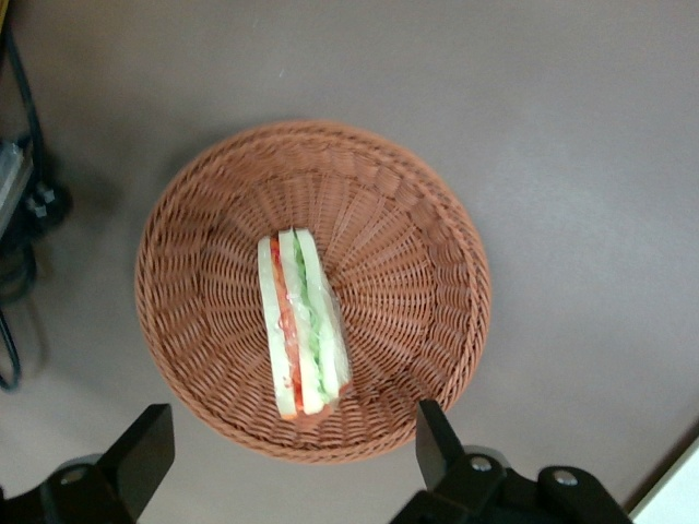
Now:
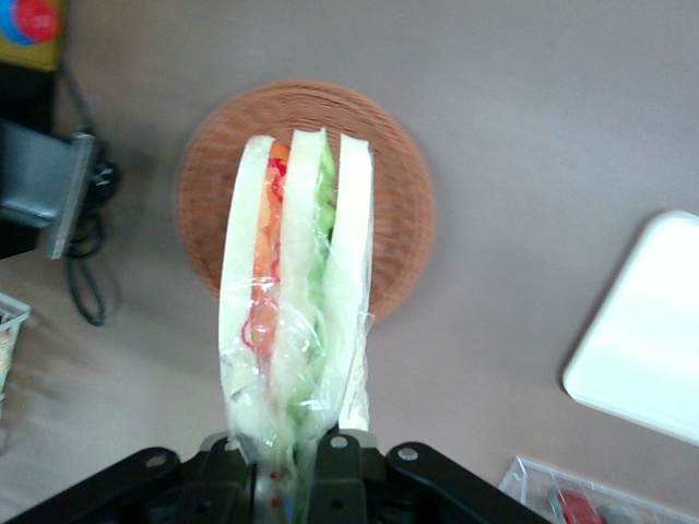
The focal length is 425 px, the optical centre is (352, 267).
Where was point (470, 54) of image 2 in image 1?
[562, 125]
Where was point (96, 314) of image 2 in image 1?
[11, 375]
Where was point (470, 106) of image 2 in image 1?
[550, 191]
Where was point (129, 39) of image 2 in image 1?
[110, 26]
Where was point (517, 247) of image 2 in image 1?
[576, 372]
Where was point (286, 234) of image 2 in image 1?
moved
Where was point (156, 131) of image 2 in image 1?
[129, 153]
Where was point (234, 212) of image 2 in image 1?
moved
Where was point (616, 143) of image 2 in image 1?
out of view
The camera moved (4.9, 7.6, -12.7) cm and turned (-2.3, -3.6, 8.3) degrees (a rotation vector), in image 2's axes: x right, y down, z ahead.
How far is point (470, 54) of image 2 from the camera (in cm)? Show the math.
In image 1: (562, 125)
Lens distortion: small
Without the rotation = (562, 125) rotated by (2.3, 3.6, -8.3) degrees = (575, 68)
Parallax in x = 575 - 470 = 105 px
Pixels from centre = 575 - 352 = 223 px
Depth = (focal length * move right - pixels from centre * move ahead) / parallax = (425 * 4.9 - 223 * (-12.7)) / 105 = (2082.5 - (-2832.1)) / 105 = 4914.6 / 105 = 46.8 cm
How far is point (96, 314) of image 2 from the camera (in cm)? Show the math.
In image 1: (11, 375)
Lens distortion: small
Without the rotation = (11, 375) rotated by (2.3, 3.6, -8.3) degrees = (73, 396)
Parallax in y = 396 - 314 = 82 px
Pixels from centre = 396 - 267 = 129 px
Depth = (focal length * move down - pixels from centre * move ahead) / parallax = (425 * 7.6 - 129 * (-12.7)) / 82 = (3230 - (-1638.3)) / 82 = 4868.3 / 82 = 59.4 cm
